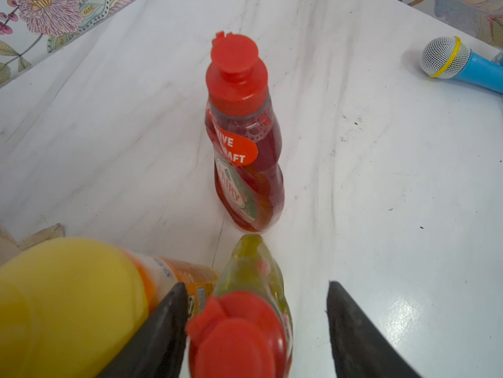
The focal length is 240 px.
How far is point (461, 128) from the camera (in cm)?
31.7
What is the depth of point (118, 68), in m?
0.369
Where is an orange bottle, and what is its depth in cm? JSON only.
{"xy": [241, 123], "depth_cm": 11.3}
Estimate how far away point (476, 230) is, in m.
0.267
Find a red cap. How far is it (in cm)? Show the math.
Position in the image: (237, 75)
Opposite edges: (206, 74), (267, 74)
Size in the image = 267 - 206 = 61 px
True size ≈ 2.7 cm
Depth = focal length * true size / size in the image = 240 * 2.7 / 61 = 10.6 cm
